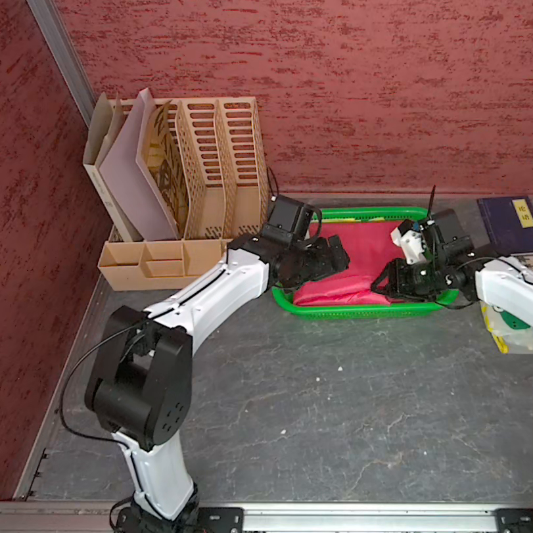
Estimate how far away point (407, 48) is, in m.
0.953
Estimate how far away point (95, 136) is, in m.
0.926
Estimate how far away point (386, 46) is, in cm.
95.0
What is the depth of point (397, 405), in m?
0.890
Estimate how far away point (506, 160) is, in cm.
118.2
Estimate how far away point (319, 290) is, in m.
0.954
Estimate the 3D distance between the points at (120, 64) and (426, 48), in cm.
62.9
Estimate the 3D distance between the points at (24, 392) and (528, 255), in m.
1.054
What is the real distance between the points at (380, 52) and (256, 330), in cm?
62.2
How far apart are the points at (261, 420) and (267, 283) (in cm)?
34.3
